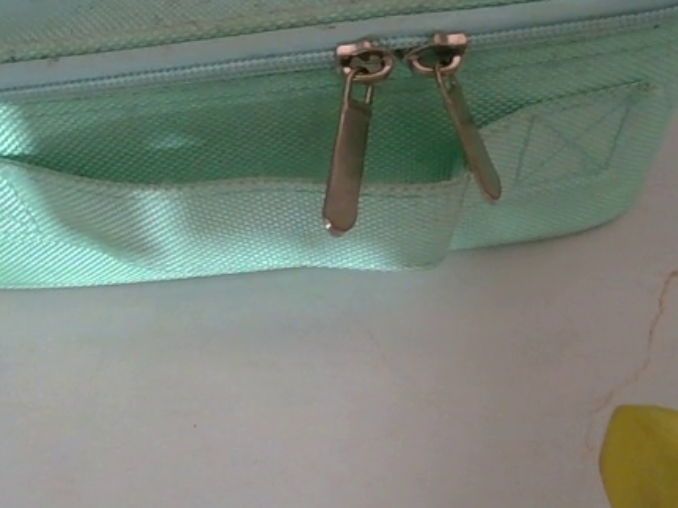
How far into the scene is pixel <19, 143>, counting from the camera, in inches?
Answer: Somewhere near 5.5 inches.
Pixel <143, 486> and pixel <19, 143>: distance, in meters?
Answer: Looks like 0.091 meters.
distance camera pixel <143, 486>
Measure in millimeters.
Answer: Around 156 millimeters.
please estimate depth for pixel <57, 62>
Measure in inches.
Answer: I'd estimate 5.0 inches.
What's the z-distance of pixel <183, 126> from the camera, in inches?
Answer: 5.5 inches from the camera.
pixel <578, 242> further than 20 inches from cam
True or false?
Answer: False.
